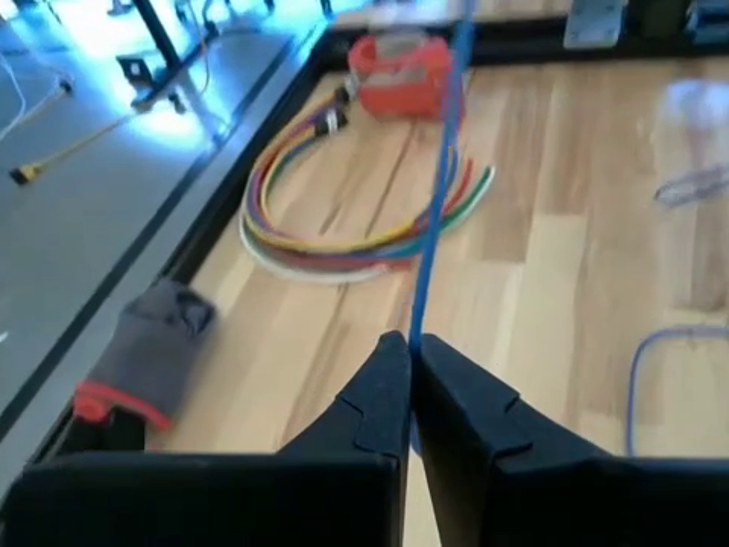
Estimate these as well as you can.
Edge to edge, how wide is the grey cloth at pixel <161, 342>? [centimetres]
Approx. 6.4 centimetres

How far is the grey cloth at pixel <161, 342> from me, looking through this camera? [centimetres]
Approx. 35.3 centimetres

